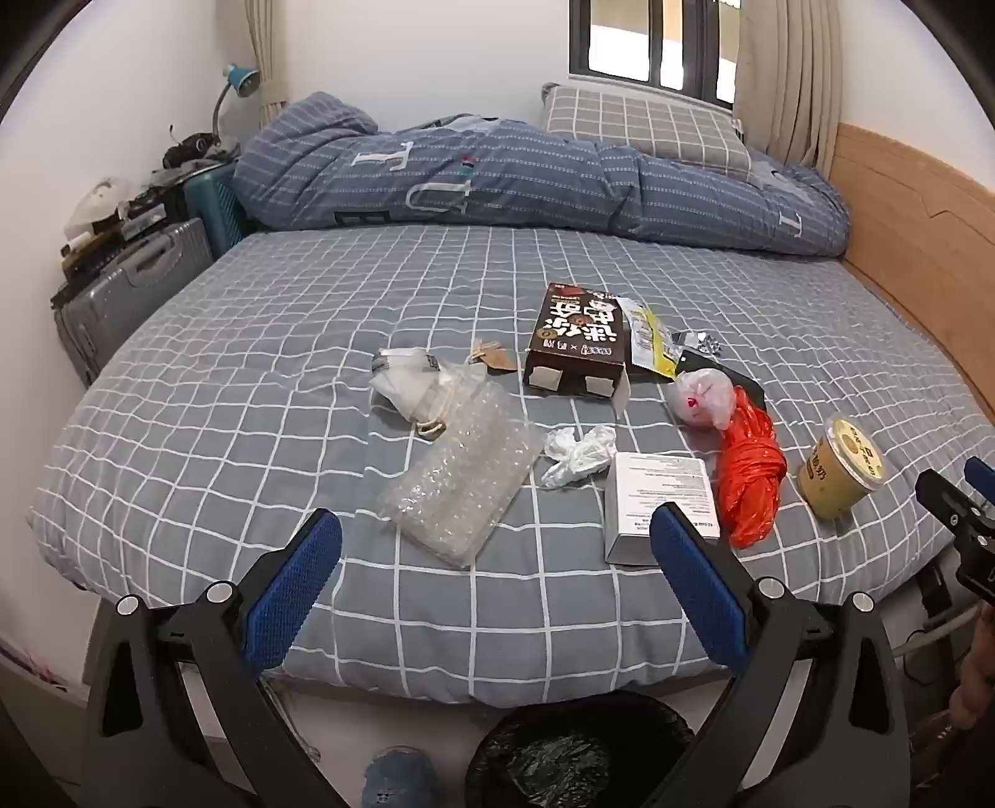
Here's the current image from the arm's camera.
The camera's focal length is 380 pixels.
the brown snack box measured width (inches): 4
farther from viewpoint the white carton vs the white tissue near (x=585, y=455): white tissue
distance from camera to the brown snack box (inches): 14
